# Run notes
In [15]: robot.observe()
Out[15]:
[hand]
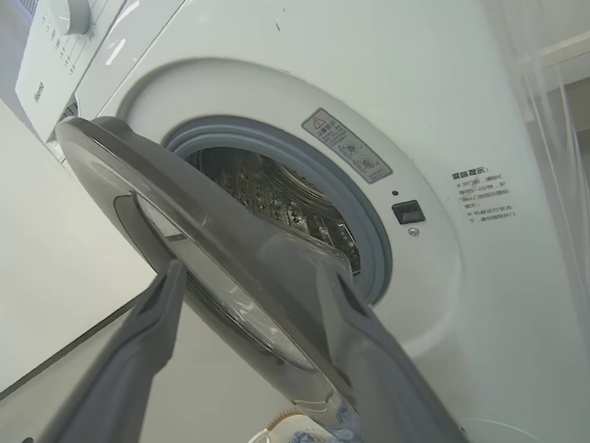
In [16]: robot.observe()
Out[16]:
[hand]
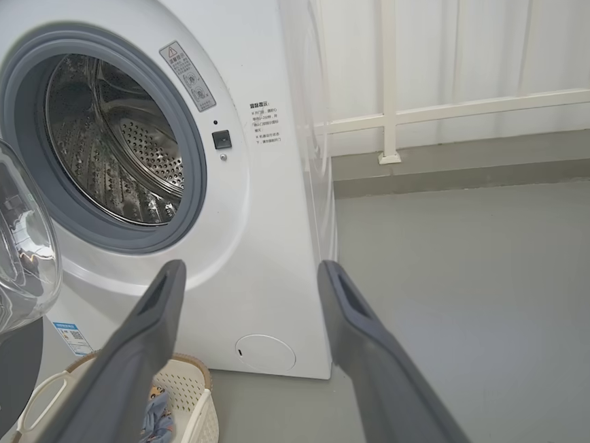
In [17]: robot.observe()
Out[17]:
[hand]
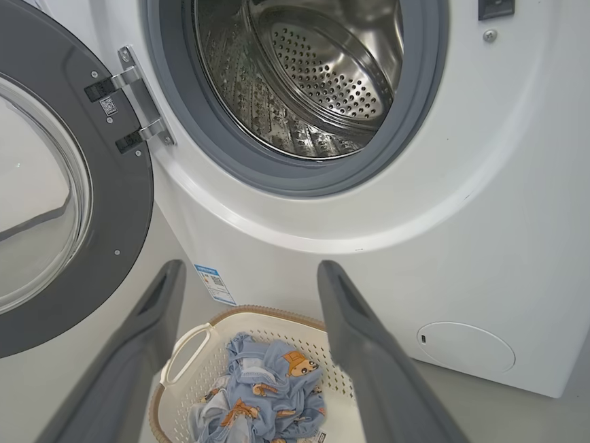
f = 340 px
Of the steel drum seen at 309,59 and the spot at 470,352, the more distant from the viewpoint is the steel drum seen at 309,59.
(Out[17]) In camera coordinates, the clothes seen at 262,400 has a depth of 40.9 cm.
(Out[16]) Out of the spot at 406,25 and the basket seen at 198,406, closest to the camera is the basket seen at 198,406.
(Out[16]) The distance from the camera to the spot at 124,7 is 31.6 cm.
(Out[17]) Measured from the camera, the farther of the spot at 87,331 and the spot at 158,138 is the spot at 87,331.
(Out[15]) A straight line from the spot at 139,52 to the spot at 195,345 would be 104.8 cm long.
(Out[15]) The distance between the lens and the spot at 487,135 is 20.8 cm.
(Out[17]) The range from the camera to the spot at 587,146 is 24.1 cm.
